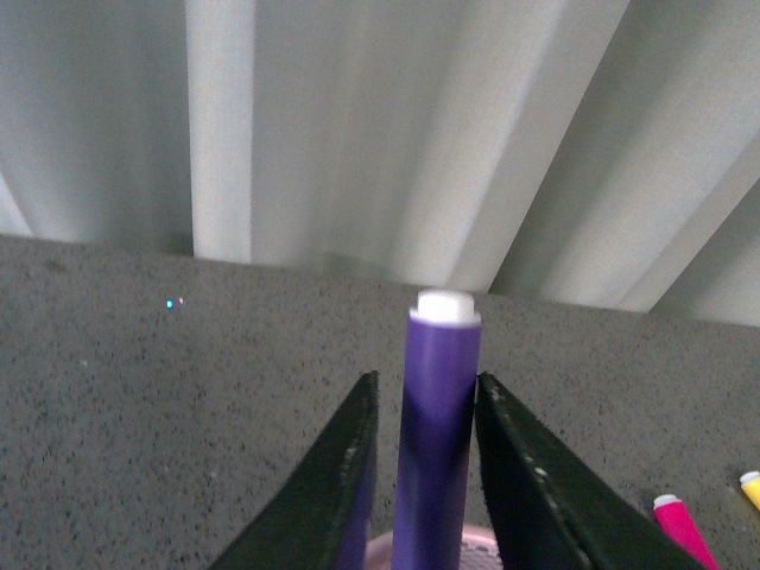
Shift needed to aim at the pink pen, excluding any forward motion, in millimetres? A rough figure will do.
=> Right by 150 mm; down by 163 mm
If the hand keeps moving straight where it points, how far until the fingertips are level with the pink pen, in millimetres? A rough figure will do.
=> 83 mm
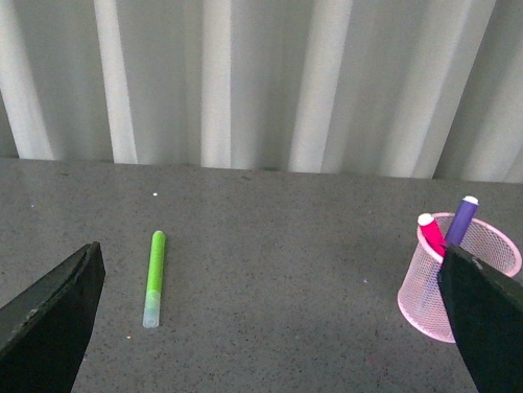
If the hand keeps moving straight where it points, how far until the fingertips are level with the pink pen, in millimetres? A rough figure will do.
=> 244 mm
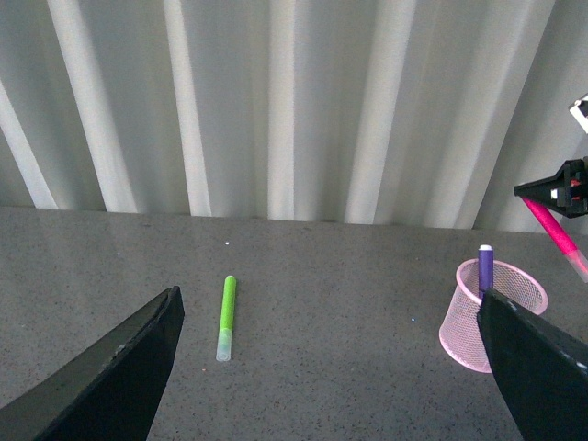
If the hand keeps moving straight where it points, how far until the fingertips are level with the pink pen, in millimetres? A rough figure will do.
=> 213 mm
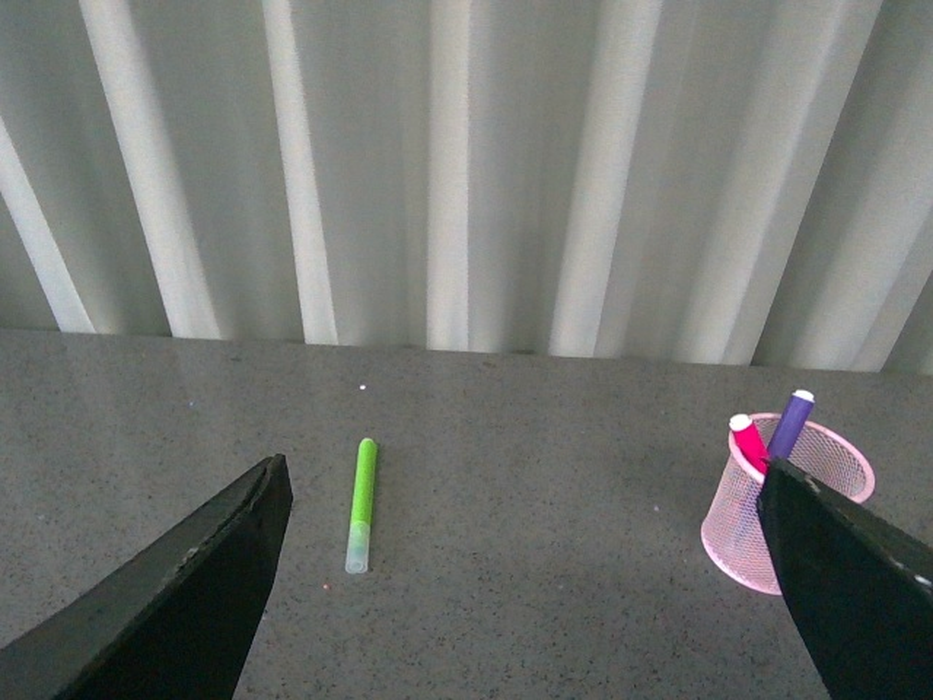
If the hand keeps moving straight where it points, how far until the fingertips are level with the pink pen, in millimetres? A rough figure will do.
=> 236 mm
